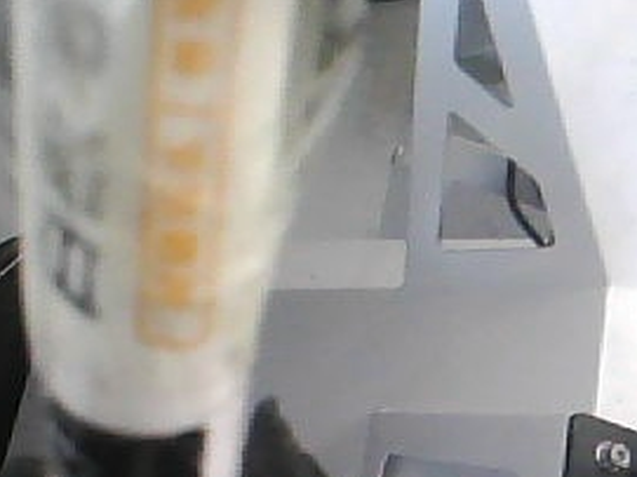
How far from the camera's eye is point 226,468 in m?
0.10

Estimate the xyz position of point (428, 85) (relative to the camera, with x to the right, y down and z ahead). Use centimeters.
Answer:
(4.7, -6.7, 51.8)

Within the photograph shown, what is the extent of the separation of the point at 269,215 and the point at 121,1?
2.1cm

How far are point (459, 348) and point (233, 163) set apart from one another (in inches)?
18.82

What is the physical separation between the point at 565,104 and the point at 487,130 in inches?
1.86

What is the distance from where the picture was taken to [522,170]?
0.50 m

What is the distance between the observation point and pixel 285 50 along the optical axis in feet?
0.27

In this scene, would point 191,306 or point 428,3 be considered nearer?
point 191,306

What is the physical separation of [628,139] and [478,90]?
0.06 metres

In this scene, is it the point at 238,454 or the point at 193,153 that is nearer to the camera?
the point at 193,153

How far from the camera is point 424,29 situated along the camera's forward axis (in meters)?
0.50

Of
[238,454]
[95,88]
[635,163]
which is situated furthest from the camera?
[635,163]

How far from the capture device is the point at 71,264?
0.283ft

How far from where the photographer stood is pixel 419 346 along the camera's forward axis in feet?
1.87

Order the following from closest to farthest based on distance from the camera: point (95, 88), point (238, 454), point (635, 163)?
point (95, 88) < point (238, 454) < point (635, 163)

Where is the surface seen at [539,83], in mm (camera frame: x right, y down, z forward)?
(84, -60, 464)

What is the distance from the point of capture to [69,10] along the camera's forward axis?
0.08 metres

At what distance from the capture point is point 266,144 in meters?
0.08

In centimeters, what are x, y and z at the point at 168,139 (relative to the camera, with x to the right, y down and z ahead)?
(-1.0, -0.7, 7.9)

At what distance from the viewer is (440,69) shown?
0.51m

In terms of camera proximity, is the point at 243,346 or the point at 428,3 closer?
the point at 243,346
